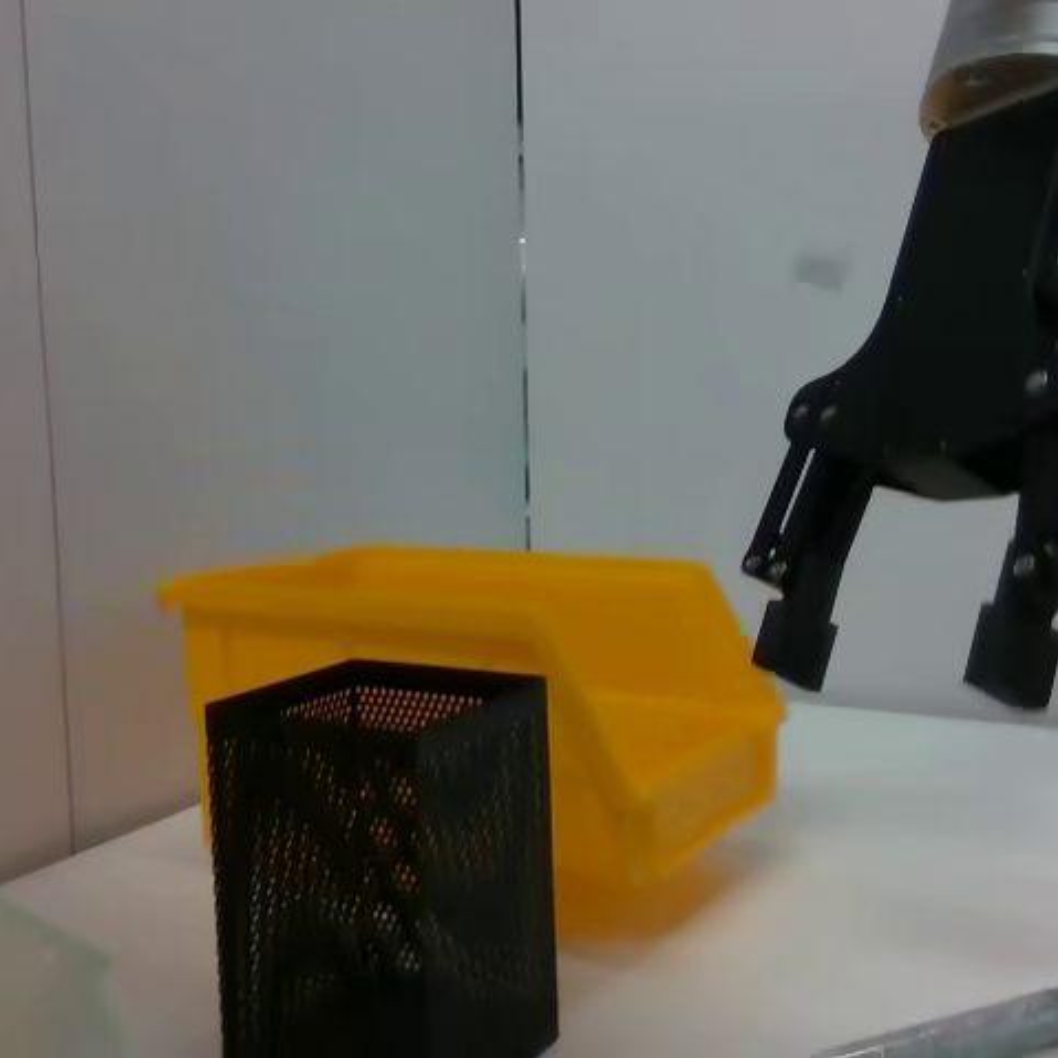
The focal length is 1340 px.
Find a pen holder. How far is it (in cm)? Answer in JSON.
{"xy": [378, 873], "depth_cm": 34.6}
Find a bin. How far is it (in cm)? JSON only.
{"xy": [635, 661], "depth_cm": 57.7}
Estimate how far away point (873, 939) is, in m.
0.47
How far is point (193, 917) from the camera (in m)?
0.51
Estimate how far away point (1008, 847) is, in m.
0.56
